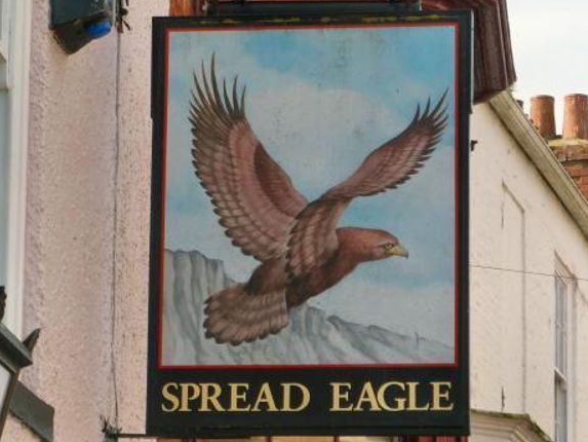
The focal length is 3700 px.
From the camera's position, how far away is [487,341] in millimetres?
31036

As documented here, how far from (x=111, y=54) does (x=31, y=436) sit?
3.09 meters

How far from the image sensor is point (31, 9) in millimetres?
13481

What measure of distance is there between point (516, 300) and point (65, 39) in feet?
63.1

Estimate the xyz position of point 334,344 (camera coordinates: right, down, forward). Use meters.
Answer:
(0.14, 0.45, 13.38)

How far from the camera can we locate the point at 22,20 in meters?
13.3

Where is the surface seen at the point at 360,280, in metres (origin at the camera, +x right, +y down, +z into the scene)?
(0.25, 0.22, 13.62)

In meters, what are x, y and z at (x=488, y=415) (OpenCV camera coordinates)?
(1.57, 1.56, 29.78)

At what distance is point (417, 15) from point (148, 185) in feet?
8.10

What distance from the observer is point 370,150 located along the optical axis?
13784 millimetres

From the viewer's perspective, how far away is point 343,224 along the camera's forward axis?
1359 cm

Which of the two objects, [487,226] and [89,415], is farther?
[487,226]

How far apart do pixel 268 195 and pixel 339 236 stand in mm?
338

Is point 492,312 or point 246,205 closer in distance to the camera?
point 246,205

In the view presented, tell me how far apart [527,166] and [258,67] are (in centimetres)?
2020

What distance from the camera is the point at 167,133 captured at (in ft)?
45.6

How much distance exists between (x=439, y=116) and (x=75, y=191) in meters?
1.42

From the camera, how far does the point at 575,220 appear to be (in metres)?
36.8

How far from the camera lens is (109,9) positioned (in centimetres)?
1410

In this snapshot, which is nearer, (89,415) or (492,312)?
(89,415)

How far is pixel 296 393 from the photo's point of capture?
522 inches
